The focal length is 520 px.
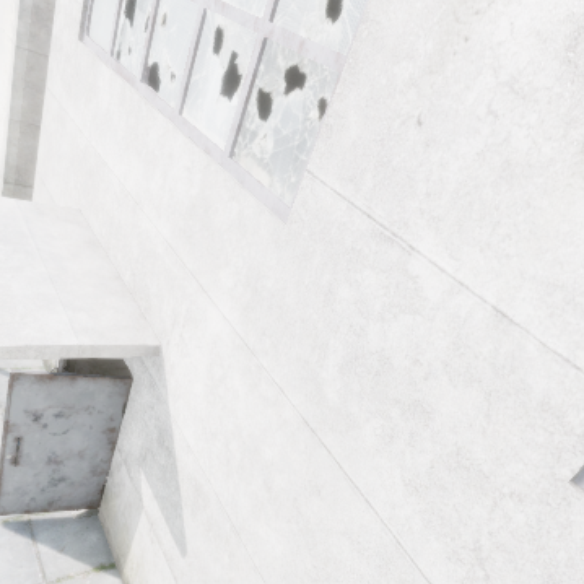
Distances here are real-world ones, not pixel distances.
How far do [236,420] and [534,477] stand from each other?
2467mm

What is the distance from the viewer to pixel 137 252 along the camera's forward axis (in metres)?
5.82

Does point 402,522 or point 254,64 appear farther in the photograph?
point 254,64

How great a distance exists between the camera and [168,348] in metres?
5.13

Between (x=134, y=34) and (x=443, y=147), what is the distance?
311 inches

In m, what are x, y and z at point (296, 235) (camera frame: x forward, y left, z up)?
(3.60, -0.04, 0.36)

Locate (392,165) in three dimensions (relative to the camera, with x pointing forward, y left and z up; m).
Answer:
(2.95, -0.56, 0.68)

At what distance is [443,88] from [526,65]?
0.44 m

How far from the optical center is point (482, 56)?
8.39ft

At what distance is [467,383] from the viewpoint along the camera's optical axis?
2.45m

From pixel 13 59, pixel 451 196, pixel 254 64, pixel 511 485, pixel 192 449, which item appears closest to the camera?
pixel 511 485

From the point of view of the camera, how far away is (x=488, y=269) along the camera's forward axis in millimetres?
2424

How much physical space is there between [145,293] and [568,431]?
4487mm

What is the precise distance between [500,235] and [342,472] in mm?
1673

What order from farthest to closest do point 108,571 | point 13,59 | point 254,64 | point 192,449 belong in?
point 13,59 → point 108,571 → point 192,449 → point 254,64

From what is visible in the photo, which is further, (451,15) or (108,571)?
(108,571)

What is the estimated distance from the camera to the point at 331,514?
3153 mm

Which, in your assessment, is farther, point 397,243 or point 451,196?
point 397,243

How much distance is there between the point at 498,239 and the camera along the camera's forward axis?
2.40m

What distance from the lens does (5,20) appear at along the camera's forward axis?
11.5 meters

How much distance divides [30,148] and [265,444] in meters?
10.4

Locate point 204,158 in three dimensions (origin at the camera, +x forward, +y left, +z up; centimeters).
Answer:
(469, 74, 110)

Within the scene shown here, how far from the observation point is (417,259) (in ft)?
9.07
